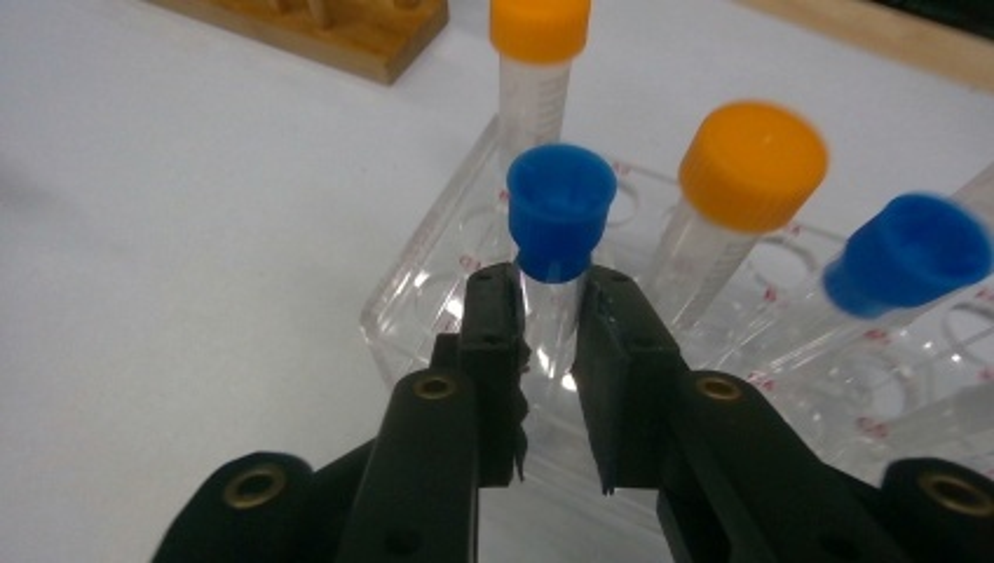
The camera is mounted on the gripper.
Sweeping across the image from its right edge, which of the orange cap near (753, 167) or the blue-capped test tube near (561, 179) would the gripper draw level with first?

The orange cap

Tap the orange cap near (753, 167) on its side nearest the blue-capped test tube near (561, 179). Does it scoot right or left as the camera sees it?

Right

